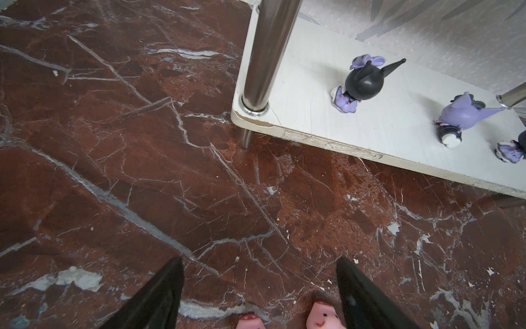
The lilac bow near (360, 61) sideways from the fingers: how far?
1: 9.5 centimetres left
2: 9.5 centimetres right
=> 2
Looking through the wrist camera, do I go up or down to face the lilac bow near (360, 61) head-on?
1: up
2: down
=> 1
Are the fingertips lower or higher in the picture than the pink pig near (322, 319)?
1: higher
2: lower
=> 1
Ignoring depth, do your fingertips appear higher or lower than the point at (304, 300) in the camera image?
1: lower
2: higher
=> 2
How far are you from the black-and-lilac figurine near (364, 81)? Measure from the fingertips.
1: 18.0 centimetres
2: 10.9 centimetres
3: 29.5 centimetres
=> 1
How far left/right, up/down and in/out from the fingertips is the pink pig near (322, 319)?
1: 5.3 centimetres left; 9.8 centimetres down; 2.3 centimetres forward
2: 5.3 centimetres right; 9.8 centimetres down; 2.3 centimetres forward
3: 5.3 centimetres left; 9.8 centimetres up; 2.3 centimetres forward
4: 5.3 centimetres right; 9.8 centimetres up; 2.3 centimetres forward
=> 2
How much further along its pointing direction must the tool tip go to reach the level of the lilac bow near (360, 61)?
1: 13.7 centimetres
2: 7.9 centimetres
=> 1
